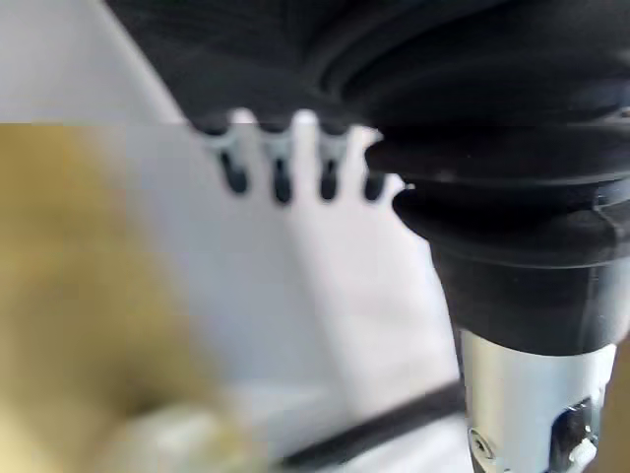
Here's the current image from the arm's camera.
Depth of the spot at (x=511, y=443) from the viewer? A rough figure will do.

Around 10 cm.

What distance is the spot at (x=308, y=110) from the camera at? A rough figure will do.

That's 8 cm.

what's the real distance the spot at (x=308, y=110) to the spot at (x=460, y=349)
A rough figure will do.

Roughly 9 cm.

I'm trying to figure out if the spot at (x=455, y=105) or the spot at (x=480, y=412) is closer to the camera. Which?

The spot at (x=455, y=105) is the nearer one.

